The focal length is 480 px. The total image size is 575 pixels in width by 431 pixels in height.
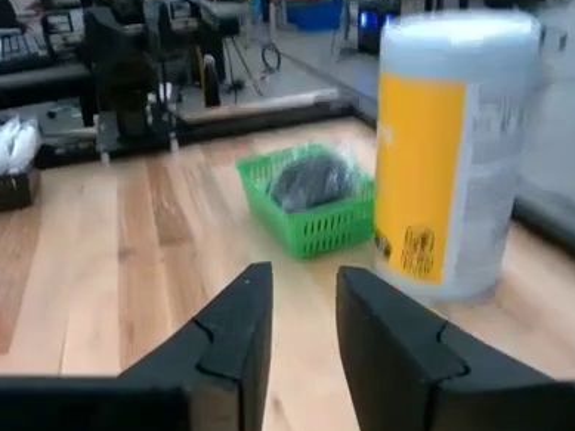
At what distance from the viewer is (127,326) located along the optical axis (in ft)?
1.302

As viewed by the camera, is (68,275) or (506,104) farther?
(68,275)

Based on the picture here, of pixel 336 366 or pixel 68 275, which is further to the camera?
pixel 68 275

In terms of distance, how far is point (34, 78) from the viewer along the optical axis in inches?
39.96

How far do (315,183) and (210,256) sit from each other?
0.433 ft

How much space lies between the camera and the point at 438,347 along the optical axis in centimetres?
6.9

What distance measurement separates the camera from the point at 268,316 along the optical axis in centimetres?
8.5

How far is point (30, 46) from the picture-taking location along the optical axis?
3.834 feet

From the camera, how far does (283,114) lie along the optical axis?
83.3 centimetres

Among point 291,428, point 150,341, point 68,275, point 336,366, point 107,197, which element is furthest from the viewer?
point 107,197

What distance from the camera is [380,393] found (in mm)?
79

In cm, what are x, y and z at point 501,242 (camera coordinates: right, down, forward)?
(17.2, 2.2, 39.7)

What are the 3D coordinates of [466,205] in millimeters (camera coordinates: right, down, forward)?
(131, -7, 361)

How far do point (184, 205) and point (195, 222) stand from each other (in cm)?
4.5

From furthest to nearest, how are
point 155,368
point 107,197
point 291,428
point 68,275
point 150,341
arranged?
point 107,197 > point 68,275 > point 150,341 > point 291,428 > point 155,368

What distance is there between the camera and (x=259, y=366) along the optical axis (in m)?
0.078

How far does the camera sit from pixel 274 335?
384mm

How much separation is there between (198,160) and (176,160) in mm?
35

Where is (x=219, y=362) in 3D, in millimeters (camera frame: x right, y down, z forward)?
(-9, 19, 62)

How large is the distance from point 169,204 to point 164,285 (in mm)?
167

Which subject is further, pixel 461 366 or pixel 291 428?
pixel 291 428

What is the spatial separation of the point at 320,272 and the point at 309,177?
11.1cm

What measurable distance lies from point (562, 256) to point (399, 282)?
0.166 meters
